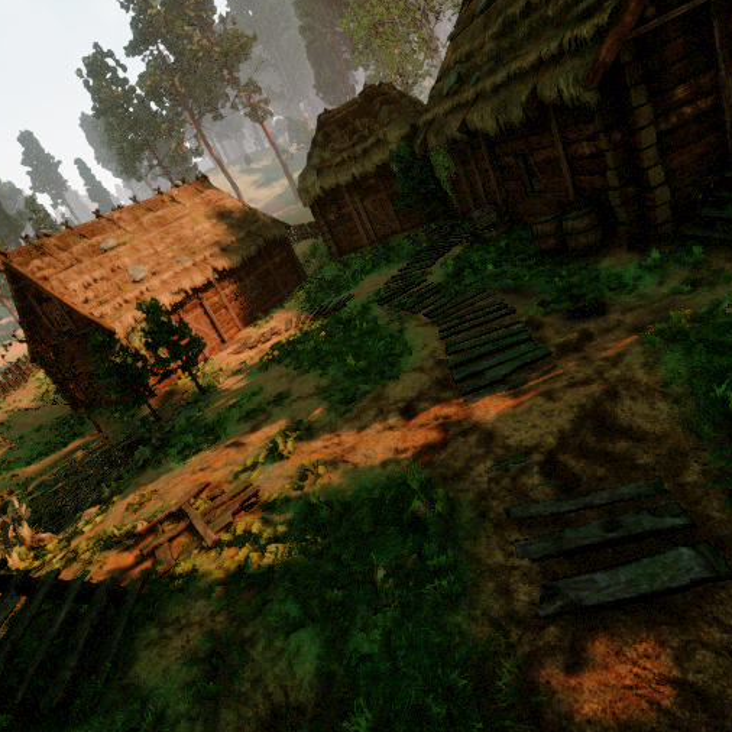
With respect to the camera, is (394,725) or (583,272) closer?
(394,725)

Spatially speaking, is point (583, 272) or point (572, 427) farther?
point (583, 272)

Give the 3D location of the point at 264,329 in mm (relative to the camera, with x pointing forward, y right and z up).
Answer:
(19758, -4474, 1617)

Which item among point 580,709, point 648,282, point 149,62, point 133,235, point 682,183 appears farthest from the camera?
point 149,62

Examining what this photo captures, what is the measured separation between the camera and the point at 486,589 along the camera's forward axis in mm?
4189

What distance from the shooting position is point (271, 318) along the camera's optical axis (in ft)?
67.1

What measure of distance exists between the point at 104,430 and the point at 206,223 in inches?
462

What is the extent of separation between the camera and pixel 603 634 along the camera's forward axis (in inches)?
144

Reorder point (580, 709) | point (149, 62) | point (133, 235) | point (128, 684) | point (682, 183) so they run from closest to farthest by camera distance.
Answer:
point (580, 709)
point (128, 684)
point (682, 183)
point (133, 235)
point (149, 62)

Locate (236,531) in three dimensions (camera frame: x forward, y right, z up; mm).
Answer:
(6681, -1916, -2422)

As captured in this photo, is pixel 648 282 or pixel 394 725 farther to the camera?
pixel 648 282

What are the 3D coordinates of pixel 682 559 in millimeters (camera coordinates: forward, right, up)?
(3855, 2461, -1512)

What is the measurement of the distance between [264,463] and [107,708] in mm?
4114

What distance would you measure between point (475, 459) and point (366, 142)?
61.5 ft

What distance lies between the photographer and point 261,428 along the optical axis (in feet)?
31.8

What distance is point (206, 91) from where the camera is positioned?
66.5m

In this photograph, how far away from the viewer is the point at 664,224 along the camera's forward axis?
370 inches

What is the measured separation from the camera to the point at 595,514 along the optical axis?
180 inches

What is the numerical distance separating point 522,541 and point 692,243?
7.28 metres

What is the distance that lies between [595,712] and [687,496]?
2.07 metres

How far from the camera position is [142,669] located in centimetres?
494

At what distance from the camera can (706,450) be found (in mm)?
4681

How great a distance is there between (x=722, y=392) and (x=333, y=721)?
15.4ft
